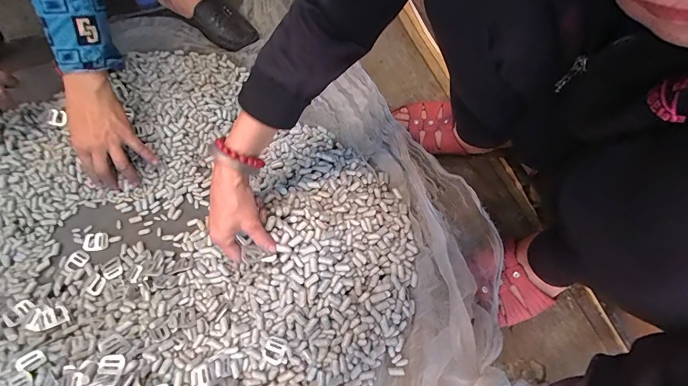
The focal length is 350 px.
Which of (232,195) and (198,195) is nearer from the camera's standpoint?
(232,195)

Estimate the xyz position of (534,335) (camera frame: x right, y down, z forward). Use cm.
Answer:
(25.8, 19.3, 47.7)

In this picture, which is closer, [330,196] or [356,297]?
[356,297]

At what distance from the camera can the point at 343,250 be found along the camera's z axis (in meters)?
0.468

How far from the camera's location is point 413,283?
49.3 cm

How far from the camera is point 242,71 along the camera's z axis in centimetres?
67.3

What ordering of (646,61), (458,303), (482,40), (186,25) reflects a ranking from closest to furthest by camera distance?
1. (646,61)
2. (482,40)
3. (458,303)
4. (186,25)

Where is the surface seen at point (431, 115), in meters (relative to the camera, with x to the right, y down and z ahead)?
(0.146, -0.129, 0.585)

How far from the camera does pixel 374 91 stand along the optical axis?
0.573 metres

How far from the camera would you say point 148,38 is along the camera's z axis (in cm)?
69.2

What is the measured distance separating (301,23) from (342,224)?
25.6cm

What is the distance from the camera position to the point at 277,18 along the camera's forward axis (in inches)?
30.52

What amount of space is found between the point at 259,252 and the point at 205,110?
0.283m

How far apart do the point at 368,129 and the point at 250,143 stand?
257 millimetres

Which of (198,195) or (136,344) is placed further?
(198,195)

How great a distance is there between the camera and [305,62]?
36.0 cm

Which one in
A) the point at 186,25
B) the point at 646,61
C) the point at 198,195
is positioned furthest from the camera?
the point at 186,25

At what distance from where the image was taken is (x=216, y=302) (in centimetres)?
47.8

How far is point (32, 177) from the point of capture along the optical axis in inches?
21.38

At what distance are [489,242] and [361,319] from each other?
19.5 cm

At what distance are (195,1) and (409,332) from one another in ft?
2.273

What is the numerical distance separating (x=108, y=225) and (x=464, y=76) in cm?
54.2

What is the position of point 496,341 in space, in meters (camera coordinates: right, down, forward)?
(0.168, 0.165, 0.390)
